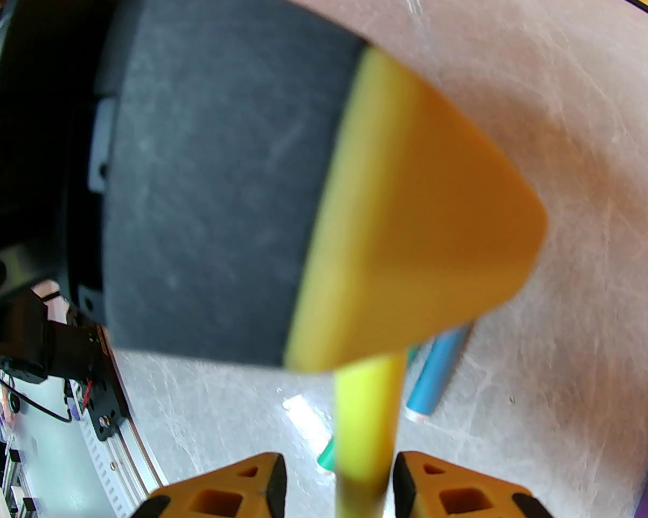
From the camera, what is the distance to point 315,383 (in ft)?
0.73

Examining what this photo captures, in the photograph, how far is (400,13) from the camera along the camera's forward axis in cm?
31.9

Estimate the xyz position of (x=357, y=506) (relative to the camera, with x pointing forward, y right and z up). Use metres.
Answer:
(0.088, 0.010, -0.073)

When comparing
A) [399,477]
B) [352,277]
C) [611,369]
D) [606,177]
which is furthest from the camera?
[606,177]

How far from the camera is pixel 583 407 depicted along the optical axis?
0.15 m

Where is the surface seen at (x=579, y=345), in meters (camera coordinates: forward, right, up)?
(0.161, 0.145, -0.047)

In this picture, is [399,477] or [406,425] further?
[406,425]

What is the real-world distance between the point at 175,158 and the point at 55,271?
1.84 inches

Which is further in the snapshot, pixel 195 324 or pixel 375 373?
pixel 375 373

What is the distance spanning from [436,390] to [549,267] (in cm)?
9.9

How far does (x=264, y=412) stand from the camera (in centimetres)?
23.0

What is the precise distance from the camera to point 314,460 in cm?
20.3

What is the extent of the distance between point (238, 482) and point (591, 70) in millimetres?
355

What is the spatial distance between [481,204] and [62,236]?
0.07 meters

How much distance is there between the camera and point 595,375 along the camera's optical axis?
5.91 inches

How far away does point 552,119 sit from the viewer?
0.21m

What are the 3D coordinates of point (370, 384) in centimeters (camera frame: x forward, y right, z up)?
(8.0, 1.1, -2.9)

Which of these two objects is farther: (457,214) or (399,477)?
(399,477)

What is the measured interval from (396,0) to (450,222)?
425 millimetres

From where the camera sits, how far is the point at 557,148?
0.665 ft

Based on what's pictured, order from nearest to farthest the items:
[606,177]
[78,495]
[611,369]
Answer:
[611,369]
[606,177]
[78,495]

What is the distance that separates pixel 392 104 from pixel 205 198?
22mm

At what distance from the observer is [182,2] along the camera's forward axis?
0.03 m
